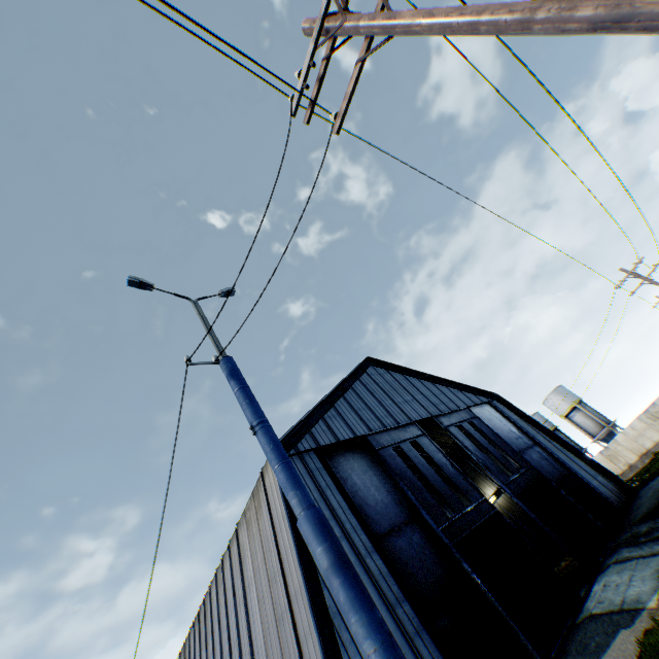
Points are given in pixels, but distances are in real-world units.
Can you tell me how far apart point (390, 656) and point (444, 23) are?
564cm

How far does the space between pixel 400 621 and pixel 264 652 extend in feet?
17.8

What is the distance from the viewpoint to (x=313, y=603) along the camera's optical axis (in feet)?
33.9

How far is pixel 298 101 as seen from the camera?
16.2ft

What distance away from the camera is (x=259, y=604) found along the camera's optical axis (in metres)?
13.1

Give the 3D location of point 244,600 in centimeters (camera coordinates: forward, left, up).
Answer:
(1423, 367, -1172)

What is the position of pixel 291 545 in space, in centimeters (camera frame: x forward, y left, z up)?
(1159, 132, -759)

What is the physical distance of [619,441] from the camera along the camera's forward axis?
130 feet

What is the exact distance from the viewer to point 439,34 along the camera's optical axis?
3.30m

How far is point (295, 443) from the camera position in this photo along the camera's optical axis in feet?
51.5

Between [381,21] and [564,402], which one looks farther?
[564,402]

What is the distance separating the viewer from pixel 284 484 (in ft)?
12.2

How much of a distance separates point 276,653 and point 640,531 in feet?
61.0

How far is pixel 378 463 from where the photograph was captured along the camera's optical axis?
17406mm

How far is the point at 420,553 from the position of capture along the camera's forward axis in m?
13.9

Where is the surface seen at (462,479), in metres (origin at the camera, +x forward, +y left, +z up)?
(18.00, -7.28, -8.18)

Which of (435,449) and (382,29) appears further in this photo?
(435,449)

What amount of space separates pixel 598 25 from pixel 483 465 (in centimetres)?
2159

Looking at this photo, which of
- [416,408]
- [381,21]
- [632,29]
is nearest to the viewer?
[632,29]

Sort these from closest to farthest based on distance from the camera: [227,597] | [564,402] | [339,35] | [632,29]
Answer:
[632,29] < [339,35] < [227,597] < [564,402]

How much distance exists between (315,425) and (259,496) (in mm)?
4252

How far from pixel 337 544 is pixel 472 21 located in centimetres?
506
